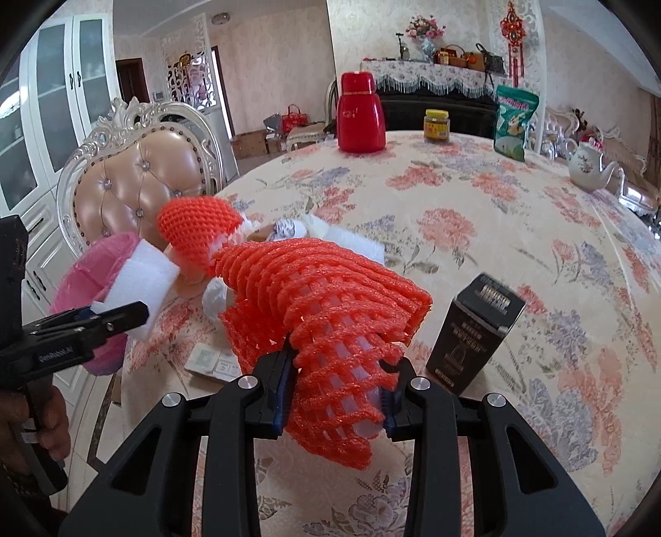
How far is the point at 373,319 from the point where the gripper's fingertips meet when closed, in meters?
0.043

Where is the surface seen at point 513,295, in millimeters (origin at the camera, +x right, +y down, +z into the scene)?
(112, 14, 129)

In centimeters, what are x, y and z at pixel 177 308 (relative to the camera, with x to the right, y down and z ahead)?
(-19.1, 4.3, 26.9)

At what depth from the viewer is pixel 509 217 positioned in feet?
1.146

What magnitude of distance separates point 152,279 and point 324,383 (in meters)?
0.194

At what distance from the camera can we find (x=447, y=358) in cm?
15.7

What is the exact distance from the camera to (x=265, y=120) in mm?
3405

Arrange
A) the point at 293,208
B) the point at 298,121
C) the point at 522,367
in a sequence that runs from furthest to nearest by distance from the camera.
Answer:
the point at 298,121, the point at 293,208, the point at 522,367

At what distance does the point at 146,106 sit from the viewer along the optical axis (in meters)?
0.446

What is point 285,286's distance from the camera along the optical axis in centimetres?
10.4

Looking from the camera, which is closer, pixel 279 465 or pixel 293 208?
pixel 279 465

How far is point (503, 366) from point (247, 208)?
45.3 cm

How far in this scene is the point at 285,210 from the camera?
419mm

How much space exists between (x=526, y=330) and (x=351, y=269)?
0.693ft

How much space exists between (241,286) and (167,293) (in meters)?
0.132

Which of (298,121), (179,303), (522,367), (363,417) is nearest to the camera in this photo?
(363,417)

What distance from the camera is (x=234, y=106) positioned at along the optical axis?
326.1cm

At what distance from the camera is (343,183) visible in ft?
1.585

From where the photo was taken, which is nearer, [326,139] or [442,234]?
[442,234]

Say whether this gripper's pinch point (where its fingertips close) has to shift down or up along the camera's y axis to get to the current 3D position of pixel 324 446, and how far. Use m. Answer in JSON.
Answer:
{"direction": "down", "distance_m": 0.028}

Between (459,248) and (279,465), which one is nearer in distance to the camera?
(279,465)

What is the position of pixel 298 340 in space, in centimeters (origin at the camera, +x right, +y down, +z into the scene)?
(-1.3, 2.5, 9.1)

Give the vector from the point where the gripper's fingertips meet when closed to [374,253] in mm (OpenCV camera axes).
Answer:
(34, -53, 76)

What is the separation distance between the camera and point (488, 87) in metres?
1.648

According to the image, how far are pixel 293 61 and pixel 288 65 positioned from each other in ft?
0.362

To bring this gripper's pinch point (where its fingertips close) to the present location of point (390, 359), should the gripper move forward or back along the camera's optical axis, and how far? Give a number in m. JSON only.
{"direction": "back", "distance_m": 0.044}

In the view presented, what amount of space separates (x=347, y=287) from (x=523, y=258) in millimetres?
306
